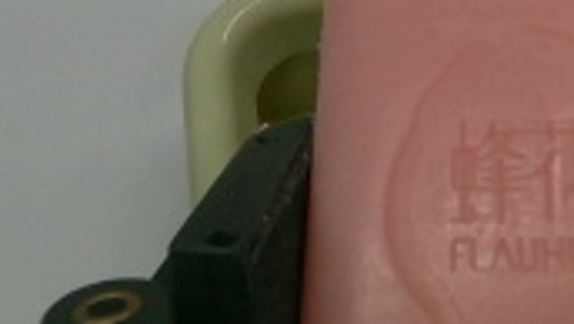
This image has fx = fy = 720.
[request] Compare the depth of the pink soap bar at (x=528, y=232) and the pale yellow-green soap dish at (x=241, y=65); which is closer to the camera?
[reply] The pink soap bar is the nearer one.
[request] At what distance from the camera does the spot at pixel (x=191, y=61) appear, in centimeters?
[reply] Approximately 13.1 centimeters.
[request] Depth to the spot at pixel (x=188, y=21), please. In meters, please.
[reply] Approximately 0.175 meters.
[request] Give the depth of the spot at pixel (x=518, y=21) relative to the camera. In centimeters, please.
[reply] About 7.6 centimeters.
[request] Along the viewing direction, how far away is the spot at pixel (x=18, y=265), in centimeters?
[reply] Maybe 15.5 centimeters.
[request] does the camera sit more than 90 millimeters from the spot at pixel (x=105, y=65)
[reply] yes
